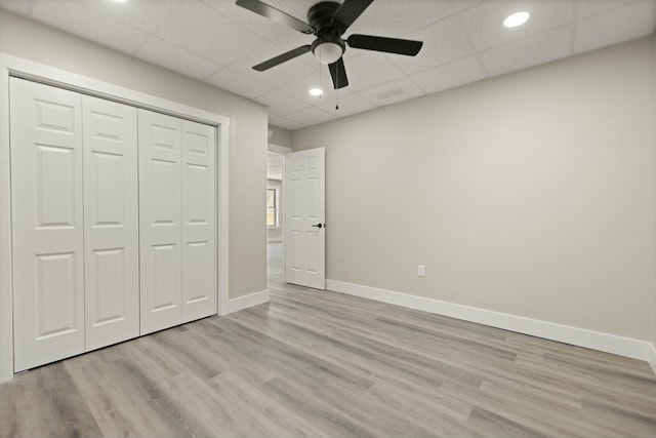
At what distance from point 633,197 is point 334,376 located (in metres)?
2.86

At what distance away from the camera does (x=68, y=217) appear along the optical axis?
7.63 ft

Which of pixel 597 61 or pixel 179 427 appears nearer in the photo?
pixel 179 427

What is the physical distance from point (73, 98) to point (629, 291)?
193 inches

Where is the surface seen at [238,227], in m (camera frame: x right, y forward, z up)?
(-1.11, 3.56, -0.10)

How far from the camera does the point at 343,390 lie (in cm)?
195

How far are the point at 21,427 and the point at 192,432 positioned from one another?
0.95 metres

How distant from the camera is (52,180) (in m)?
2.25

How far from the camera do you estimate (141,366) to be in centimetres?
223

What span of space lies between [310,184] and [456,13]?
2.99m

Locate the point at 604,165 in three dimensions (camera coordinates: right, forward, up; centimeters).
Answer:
(242, 252, 47)

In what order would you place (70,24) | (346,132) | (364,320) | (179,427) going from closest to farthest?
(179,427) → (70,24) → (364,320) → (346,132)

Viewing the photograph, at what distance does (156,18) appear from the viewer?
2.16 m

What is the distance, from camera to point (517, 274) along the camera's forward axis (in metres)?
2.94

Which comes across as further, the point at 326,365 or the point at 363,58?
the point at 363,58

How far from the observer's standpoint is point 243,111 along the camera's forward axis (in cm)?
360

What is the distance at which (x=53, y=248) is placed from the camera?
2264mm

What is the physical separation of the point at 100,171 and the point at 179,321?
64.5 inches

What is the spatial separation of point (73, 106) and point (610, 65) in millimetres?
4550

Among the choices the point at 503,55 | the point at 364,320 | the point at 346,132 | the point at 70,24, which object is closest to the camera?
the point at 70,24

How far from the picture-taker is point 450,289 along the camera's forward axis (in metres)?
3.37

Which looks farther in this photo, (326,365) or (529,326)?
(529,326)

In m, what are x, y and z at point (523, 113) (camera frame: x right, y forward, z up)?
(1.96, 2.89, 1.06)
